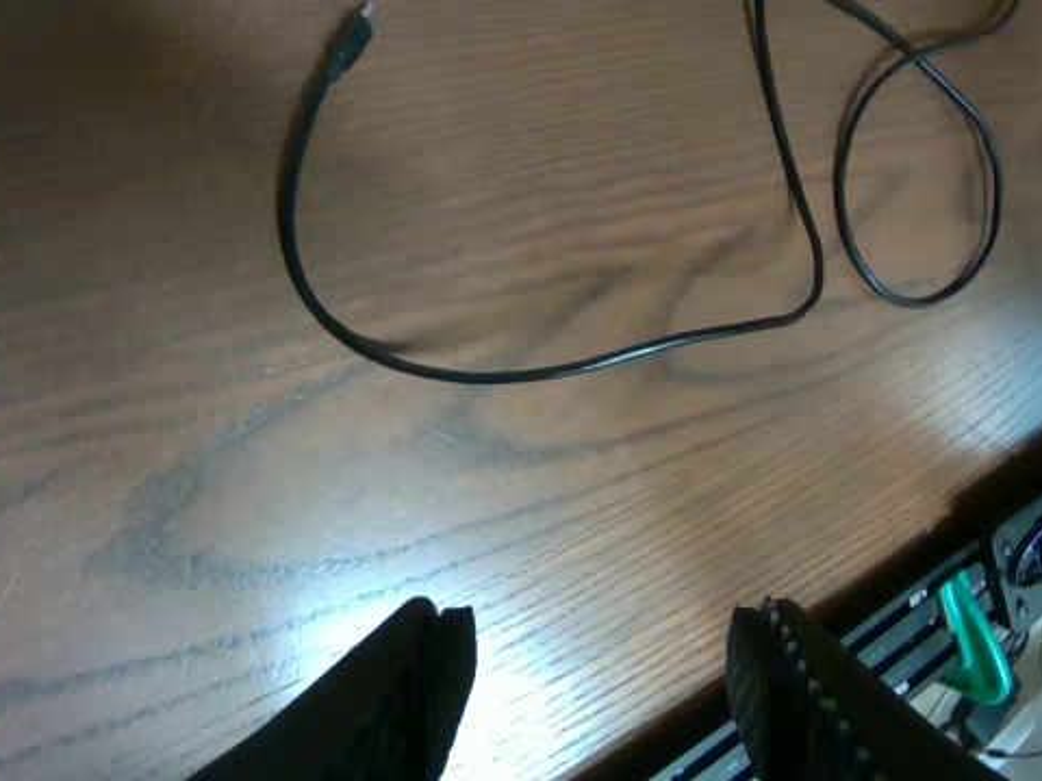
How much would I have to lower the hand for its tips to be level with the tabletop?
around 189mm
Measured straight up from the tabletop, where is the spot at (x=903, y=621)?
around 19mm
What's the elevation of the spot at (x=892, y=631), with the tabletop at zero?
around 18mm
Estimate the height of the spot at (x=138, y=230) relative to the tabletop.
around 0mm
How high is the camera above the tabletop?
around 273mm
